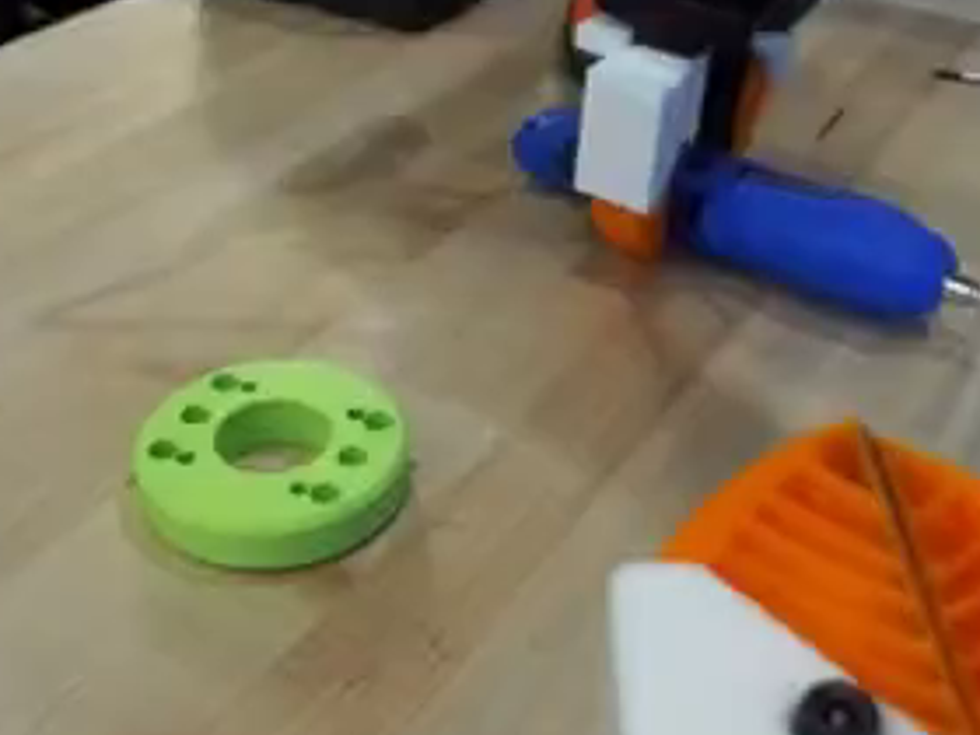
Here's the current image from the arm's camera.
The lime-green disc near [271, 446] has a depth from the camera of 43.7 centimetres.
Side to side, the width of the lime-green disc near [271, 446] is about 8.6 centimetres.
